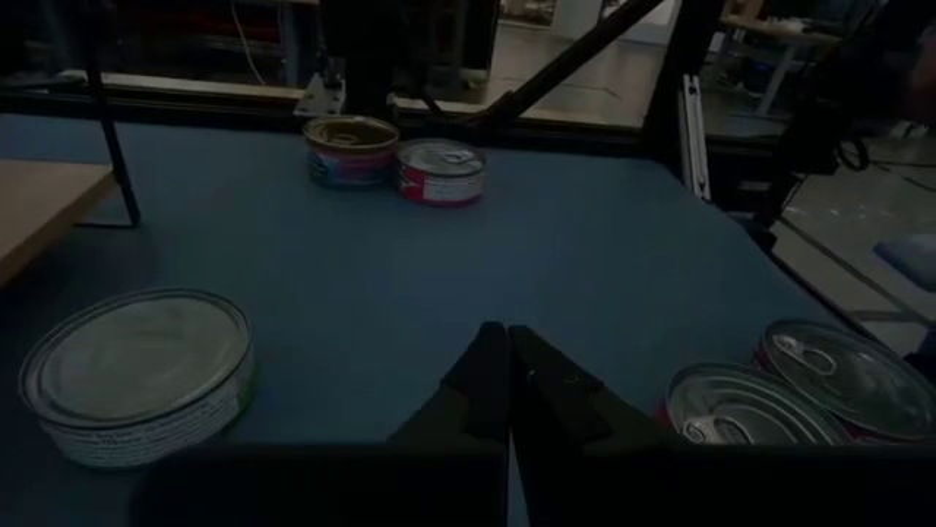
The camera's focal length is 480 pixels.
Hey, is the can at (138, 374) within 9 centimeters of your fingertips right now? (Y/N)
N.

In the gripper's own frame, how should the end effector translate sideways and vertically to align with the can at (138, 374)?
14.9 centimeters to the left / 5.3 centimeters down.

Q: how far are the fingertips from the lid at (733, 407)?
17.2 centimeters.

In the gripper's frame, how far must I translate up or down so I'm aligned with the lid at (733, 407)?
8.5 centimeters down.

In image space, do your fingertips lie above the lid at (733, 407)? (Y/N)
Y.

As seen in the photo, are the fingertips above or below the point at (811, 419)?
Above.

